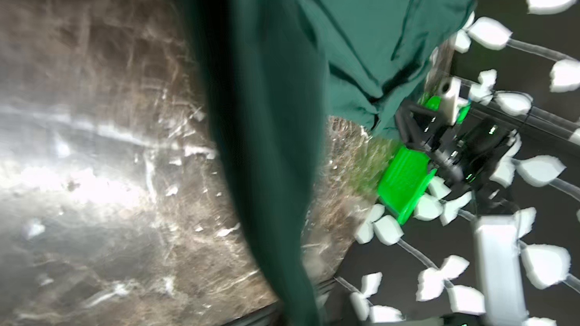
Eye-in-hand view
[request] how far left or right do the fingers have to go to be in line with the green cloth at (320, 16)
Answer in millimetres. Positive means right.
[reply] 6
[request] Along the tool's pointing axis, how far past the tip is the green cloth? Answer in millimetres.
[reply] 178
[request] Up or down, going by the wrist camera, to point the end effector at the green cloth?
[reply] up
